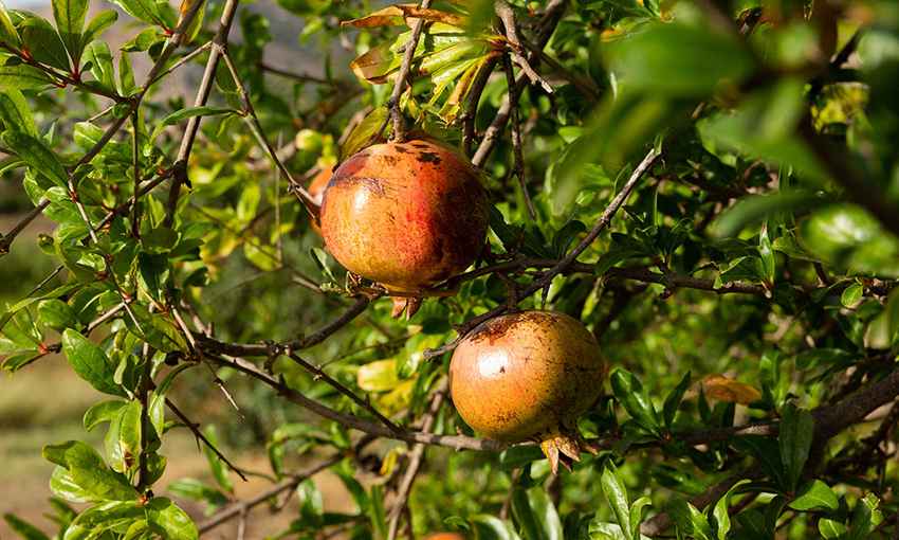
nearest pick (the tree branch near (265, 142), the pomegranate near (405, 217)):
The pomegranate
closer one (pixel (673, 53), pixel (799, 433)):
Pixel (673, 53)
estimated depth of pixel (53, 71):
75 cm
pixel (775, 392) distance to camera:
95 cm
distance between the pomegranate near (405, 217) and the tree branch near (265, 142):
19 cm
